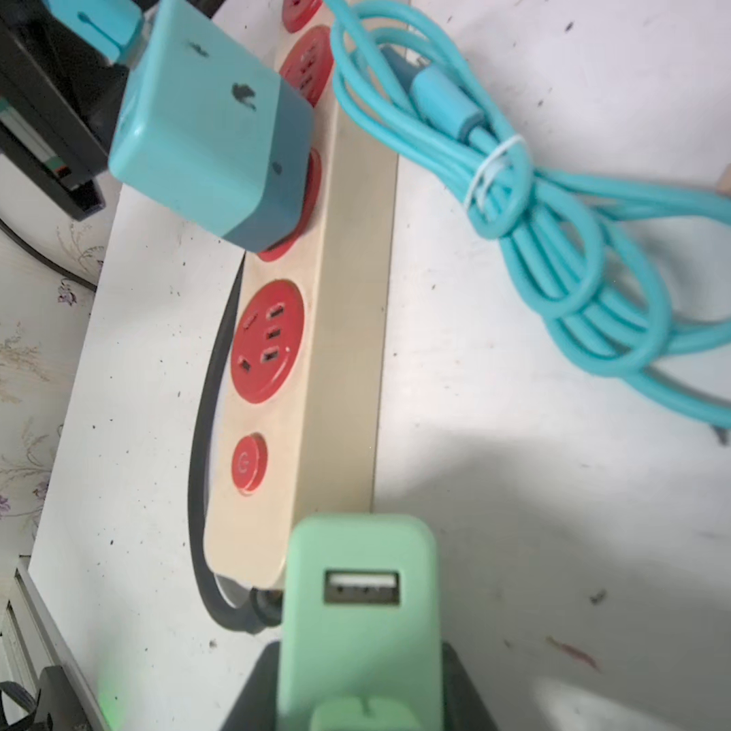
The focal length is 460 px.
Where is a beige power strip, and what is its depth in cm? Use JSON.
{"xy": [291, 440], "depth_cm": 12.0}
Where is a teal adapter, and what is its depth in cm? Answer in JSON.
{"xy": [214, 123], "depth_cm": 11.5}
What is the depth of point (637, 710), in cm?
8.1
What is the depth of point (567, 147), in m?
0.11
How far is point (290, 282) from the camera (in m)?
0.13
